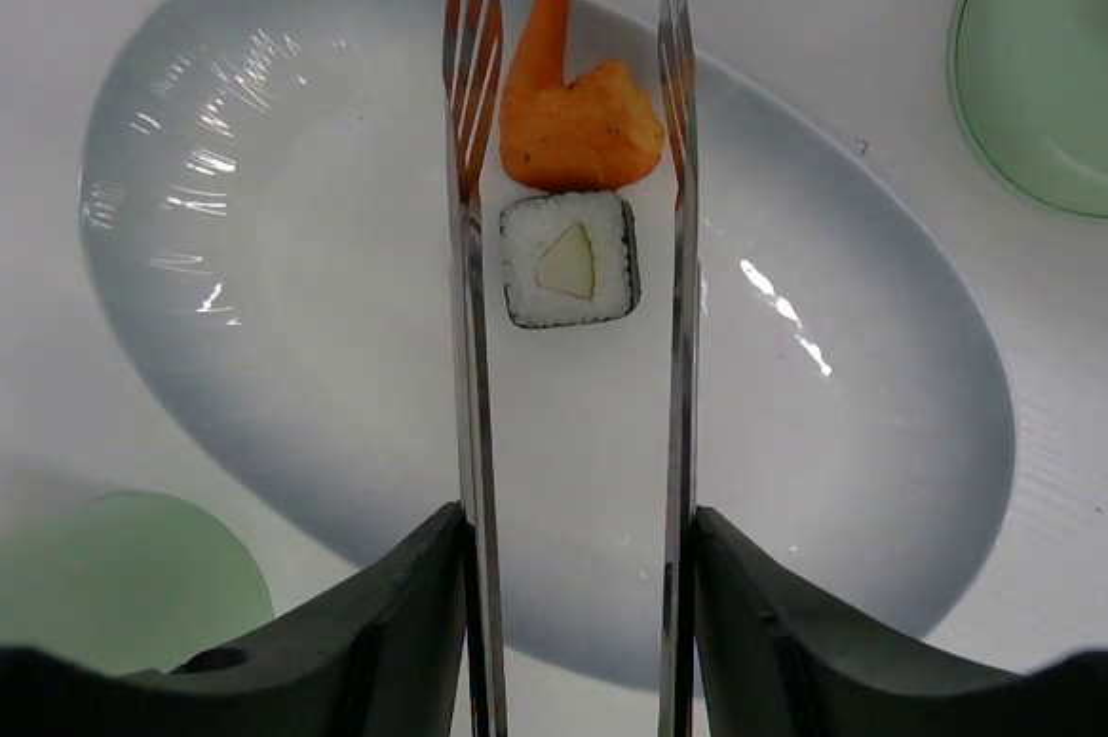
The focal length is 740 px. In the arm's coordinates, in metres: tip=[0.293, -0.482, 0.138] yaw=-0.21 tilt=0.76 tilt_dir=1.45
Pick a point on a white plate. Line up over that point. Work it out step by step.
White plate: pixel (263, 215)
Where the gripper would land: (616, 450)
Error right in the image: about -0.124 m
Error up in the image: about 0.081 m
Image right, in the arm's axes = (cos(yaw), sin(yaw)) = (cos(-0.21), sin(-0.21)) = (0.978, -0.208)
Image up, in the arm's axes = (-sin(yaw), cos(yaw)) = (0.208, 0.978)
Move = error right * image right + error up * image up = -0.124 * (0.978, -0.208) + 0.081 * (0.208, 0.978) = (-0.104, 0.105) m
Goal = tip + move = (0.293, -0.482) + (-0.104, 0.105) = (0.189, -0.377) m
Length of the move = sqrt((-0.104)^2 + 0.105^2) = 0.148 m
Lined up already (within 0.02 m)? 0.148 >= 0.02, so no
